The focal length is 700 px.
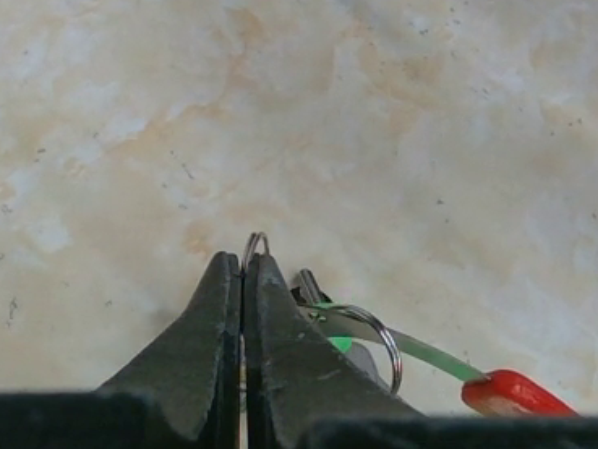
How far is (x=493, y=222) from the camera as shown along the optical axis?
12.02 inches

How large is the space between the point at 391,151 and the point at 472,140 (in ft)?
0.133

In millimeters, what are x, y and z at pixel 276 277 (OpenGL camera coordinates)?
(-4, -10, -130)

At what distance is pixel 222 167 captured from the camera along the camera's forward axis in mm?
287

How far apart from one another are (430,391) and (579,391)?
6.1cm

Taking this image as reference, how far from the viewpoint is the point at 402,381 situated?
26.7 centimetres

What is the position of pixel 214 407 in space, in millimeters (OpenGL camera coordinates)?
(-9, -19, -72)

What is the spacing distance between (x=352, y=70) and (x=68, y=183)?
13.9cm

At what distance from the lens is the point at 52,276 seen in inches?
9.91

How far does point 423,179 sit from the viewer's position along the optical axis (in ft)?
1.005

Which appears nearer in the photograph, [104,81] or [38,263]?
[38,263]

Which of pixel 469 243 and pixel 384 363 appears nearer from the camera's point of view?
pixel 384 363

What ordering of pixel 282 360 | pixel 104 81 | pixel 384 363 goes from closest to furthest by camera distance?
pixel 282 360 → pixel 384 363 → pixel 104 81

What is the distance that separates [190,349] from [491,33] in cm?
30.3

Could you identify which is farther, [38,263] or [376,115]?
[376,115]

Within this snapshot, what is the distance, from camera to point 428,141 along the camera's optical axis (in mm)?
316

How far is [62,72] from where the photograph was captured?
288 mm

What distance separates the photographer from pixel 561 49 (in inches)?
14.13

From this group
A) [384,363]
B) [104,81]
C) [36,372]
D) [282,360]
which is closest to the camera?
[282,360]

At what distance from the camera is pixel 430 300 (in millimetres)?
283

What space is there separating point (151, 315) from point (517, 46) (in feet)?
0.742

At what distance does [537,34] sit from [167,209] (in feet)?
0.700

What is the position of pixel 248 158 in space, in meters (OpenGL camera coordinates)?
(-0.022, 0.028, -0.291)
